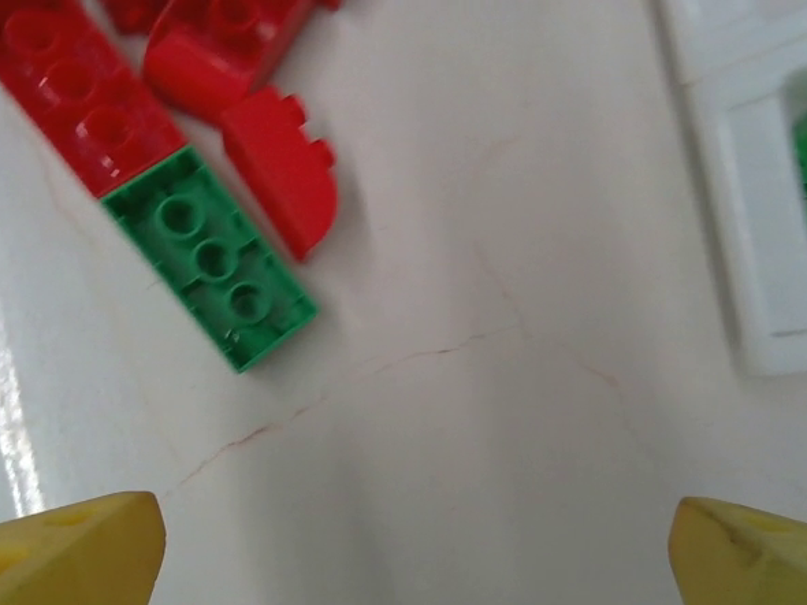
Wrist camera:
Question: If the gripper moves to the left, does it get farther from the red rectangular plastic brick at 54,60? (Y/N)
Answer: N

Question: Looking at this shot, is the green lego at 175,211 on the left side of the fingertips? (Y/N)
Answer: Y

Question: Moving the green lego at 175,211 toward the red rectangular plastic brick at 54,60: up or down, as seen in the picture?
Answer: Up

